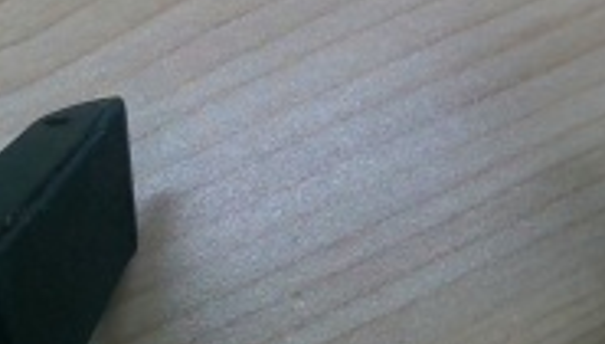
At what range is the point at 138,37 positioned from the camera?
0.395 feet

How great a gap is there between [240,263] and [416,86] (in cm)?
4.0

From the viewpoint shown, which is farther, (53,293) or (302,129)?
(302,129)

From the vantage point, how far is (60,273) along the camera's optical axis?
0.244ft

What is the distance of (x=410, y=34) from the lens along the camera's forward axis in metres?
0.120

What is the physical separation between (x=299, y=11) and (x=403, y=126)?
0.028m

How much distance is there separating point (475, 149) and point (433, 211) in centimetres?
1.3

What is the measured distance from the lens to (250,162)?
4.39 inches

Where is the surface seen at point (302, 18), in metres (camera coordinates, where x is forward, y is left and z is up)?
(0.121, 0.000, 0.027)

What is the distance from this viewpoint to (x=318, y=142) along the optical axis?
0.112 m

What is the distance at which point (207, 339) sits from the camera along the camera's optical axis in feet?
0.333

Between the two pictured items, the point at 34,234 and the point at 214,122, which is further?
the point at 214,122

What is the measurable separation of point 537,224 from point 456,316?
1.9cm

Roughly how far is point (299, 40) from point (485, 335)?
0.055 meters

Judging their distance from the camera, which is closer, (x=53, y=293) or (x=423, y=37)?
(x=53, y=293)

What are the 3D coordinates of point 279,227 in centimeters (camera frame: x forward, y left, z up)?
(10.7, 0.3, -0.8)

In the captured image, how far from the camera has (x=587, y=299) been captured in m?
0.102

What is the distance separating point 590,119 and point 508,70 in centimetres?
1.5

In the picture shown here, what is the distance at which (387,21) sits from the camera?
0.121m

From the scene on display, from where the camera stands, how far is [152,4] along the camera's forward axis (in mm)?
123

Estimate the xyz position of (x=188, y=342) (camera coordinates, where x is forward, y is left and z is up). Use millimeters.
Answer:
(101, 16, -23)
